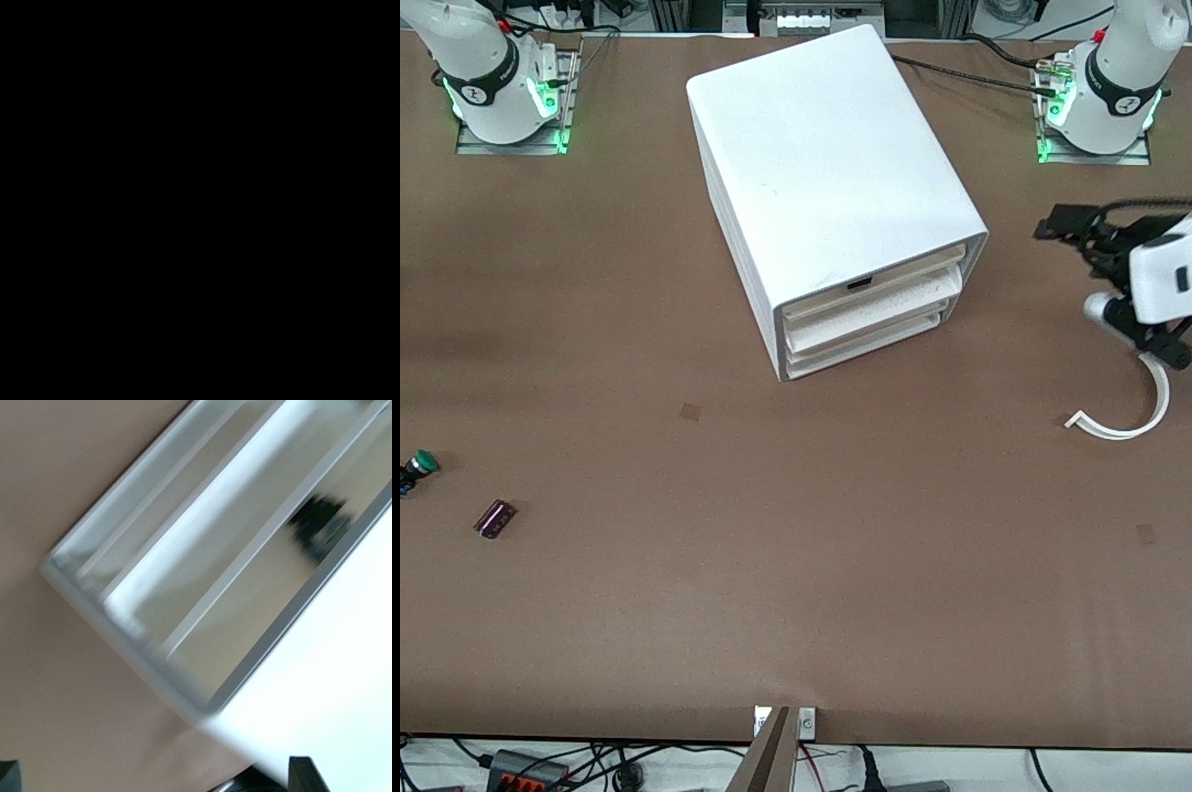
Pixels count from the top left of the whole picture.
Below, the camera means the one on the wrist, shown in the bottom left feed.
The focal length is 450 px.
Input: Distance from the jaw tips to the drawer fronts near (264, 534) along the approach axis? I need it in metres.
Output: 0.158 m
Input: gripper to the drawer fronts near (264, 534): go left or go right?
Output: right
